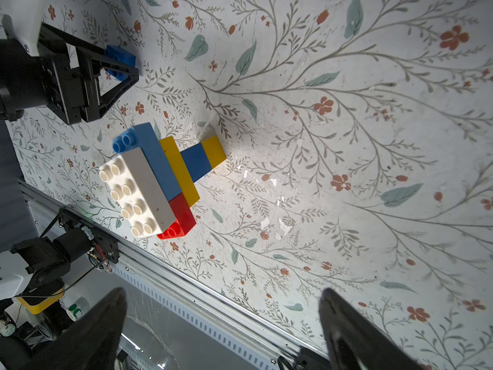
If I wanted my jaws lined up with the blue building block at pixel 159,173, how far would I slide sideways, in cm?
5.6 to the left

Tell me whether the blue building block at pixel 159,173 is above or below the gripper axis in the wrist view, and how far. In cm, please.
1.6 up

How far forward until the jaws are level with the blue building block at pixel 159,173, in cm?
9.5

